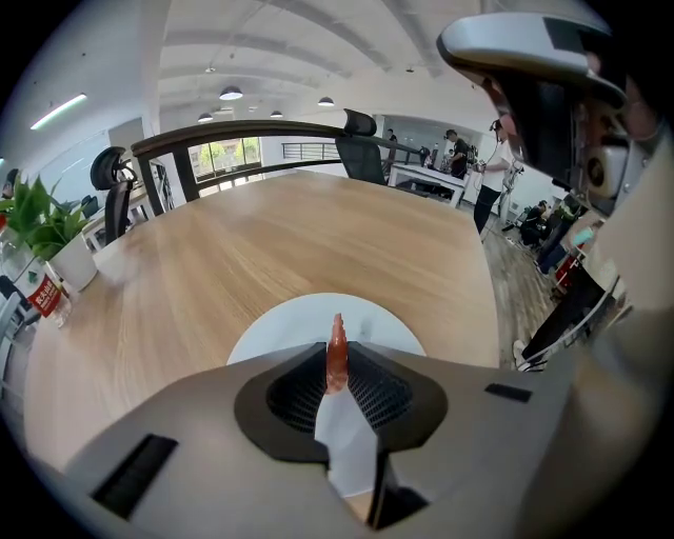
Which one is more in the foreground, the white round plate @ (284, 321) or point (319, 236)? white round plate @ (284, 321)
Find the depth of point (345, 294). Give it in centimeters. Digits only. 16.6
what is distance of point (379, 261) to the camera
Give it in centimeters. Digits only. 21.2
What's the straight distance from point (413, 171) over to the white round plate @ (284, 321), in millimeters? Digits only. 1867
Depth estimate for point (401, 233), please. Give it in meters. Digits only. 0.282
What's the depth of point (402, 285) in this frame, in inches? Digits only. 7.1
